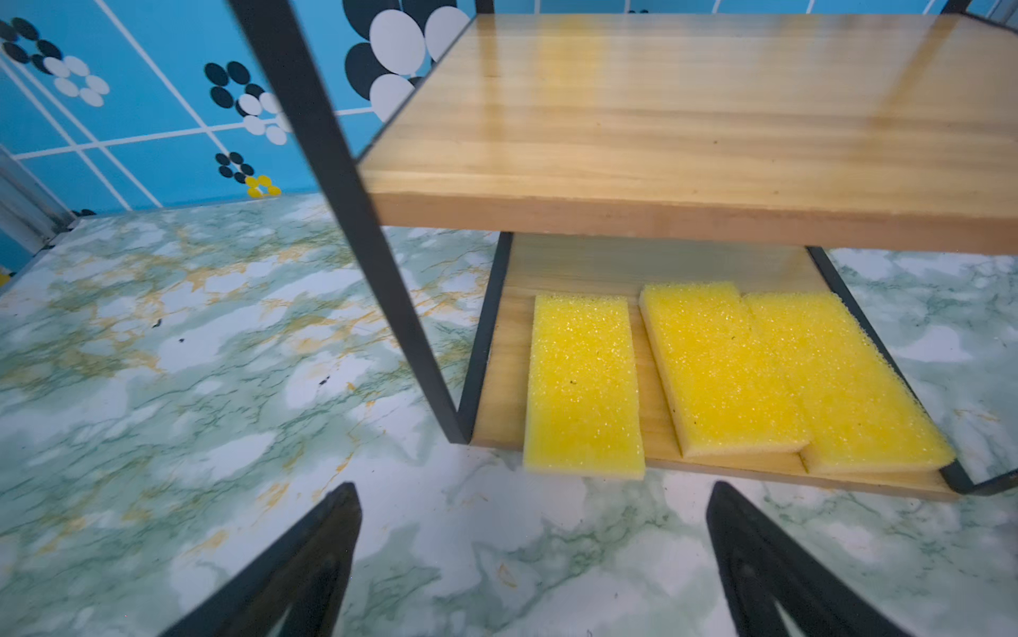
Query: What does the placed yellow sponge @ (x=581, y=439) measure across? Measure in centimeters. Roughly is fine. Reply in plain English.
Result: The true width of the placed yellow sponge @ (x=581, y=439) is 7 cm.
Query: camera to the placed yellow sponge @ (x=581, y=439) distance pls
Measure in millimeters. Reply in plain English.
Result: In this image, the depth of the placed yellow sponge @ (x=581, y=439) is roughly 200 mm.
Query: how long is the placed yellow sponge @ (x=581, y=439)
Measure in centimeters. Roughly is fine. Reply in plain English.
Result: Measured along its longest side, the placed yellow sponge @ (x=581, y=439) is about 11 cm.
